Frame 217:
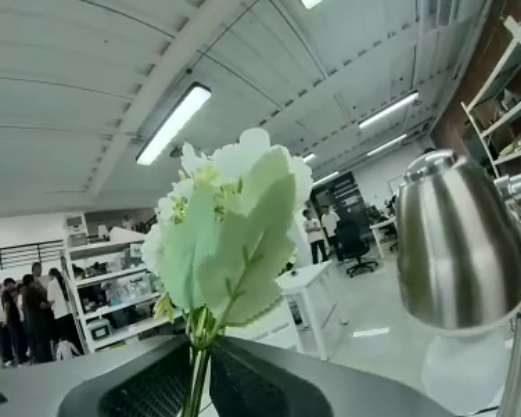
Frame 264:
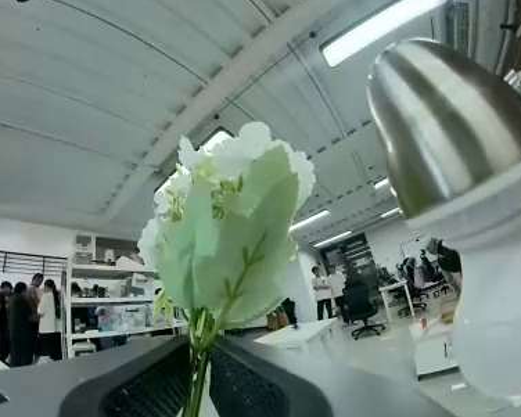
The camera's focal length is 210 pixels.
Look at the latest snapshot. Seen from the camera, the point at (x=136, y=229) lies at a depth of 3.24 m.
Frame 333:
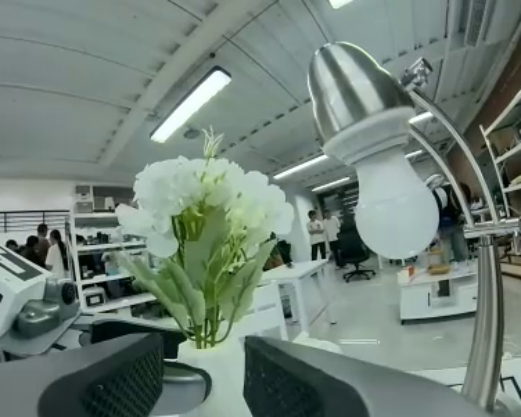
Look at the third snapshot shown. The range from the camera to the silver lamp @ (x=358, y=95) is 0.11 m.
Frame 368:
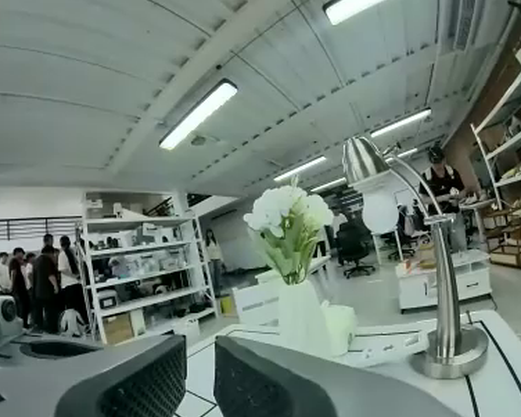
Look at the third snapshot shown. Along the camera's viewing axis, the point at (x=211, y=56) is 1.77 m out.
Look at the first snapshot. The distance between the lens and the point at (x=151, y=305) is 3.44 m.
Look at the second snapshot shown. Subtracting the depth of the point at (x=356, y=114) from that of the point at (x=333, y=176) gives 1.19 m.
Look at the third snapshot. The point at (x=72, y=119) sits 1.69 m from the camera.
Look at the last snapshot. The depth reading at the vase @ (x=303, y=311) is 0.27 m.
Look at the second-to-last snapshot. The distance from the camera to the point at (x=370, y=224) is 0.13 m.
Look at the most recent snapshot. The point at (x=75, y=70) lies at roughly 1.18 m from the camera.
